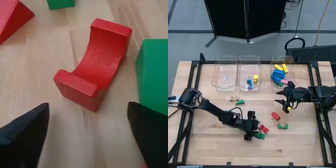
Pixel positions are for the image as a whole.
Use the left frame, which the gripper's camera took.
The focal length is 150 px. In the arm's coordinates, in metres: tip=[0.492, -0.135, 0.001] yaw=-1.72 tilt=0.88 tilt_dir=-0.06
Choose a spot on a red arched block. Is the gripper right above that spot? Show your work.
Red arched block: pixel (94, 63)
Spot straight below the gripper: (88, 111)
Gap right in the image ≈ 0.008 m
Gap up in the image ≈ 0.036 m
Image right, in the arm's axes = (cos(yaw), sin(yaw)) = (cos(-1.72), sin(-1.72)) = (-0.149, -0.989)
Image up, in the arm's axes = (-sin(yaw), cos(yaw)) = (0.989, -0.149)
Move = gap right · image right + gap up · image up = 0.008 · (-0.149, -0.989) + 0.036 · (0.989, -0.149) = (0.034, -0.013) m
Goal = tip + move = (0.492, -0.135) + (0.034, -0.013) = (0.526, -0.148) m
Length of the move = √(0.034² + (-0.013)²) = 0.036 m
Lined up (within 0.02 m)? 0.036 ≥ 0.02, so no
